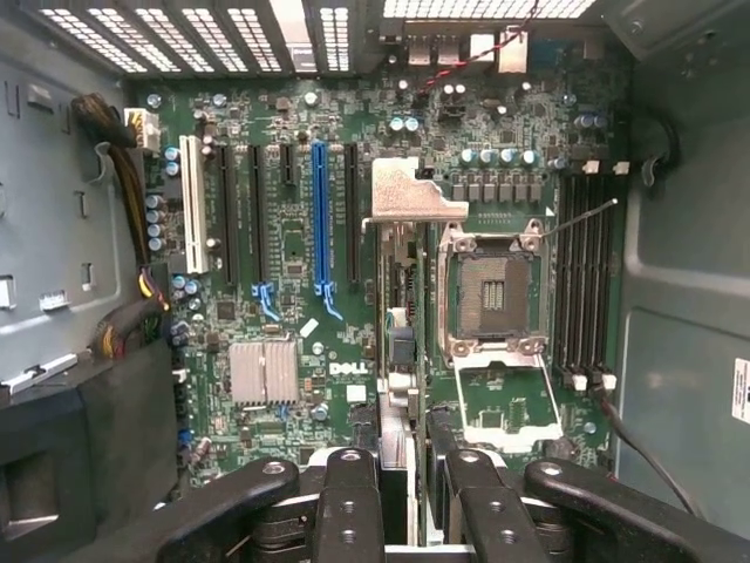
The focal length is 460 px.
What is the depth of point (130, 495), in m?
0.236
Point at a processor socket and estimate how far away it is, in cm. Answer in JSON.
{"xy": [492, 293], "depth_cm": 31.6}
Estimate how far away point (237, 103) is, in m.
0.296
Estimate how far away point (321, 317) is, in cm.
31.5
